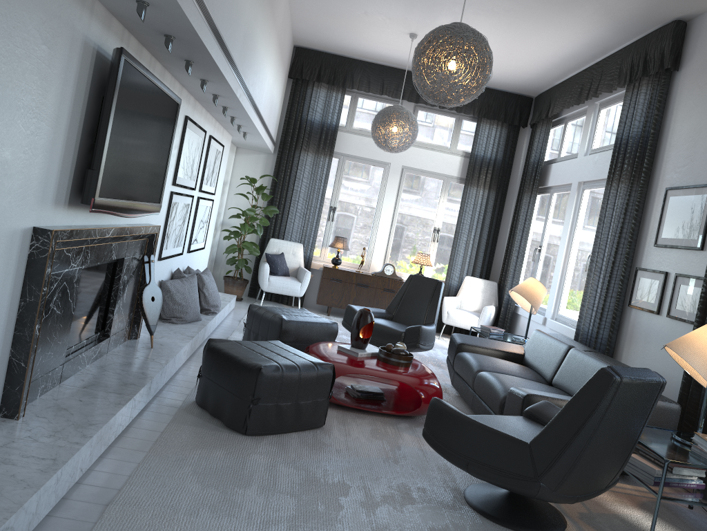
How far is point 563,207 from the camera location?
6855mm

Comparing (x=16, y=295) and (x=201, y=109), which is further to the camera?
(x=201, y=109)

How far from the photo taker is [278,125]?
794 cm

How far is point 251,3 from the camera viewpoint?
4.09m

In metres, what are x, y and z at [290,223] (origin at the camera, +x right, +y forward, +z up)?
(-0.82, 7.95, 0.22)

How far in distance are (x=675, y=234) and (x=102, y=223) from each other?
12.9 ft

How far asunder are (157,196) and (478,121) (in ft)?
17.6

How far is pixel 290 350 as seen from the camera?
3.62 metres

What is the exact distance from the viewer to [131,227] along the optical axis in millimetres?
3434

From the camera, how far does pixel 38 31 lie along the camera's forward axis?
7.03ft

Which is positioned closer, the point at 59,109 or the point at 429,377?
the point at 59,109

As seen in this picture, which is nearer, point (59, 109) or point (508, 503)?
point (59, 109)

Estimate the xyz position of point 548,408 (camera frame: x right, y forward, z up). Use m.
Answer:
(1.02, 3.19, -0.87)

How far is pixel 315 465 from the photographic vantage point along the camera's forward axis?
294cm

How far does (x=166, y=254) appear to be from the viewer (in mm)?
4703

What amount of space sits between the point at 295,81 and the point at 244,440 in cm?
573

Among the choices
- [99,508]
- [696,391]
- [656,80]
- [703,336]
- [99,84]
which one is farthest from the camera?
[656,80]

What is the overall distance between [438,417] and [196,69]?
2.38 m

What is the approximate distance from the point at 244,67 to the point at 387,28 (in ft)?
8.96

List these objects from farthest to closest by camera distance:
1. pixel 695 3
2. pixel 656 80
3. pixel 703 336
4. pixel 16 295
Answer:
pixel 656 80
pixel 695 3
pixel 703 336
pixel 16 295

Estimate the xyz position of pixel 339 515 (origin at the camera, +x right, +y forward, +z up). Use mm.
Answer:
(-57, 2479, -1111)

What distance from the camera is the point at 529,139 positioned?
8.22m

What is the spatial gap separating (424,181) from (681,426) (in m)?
4.86
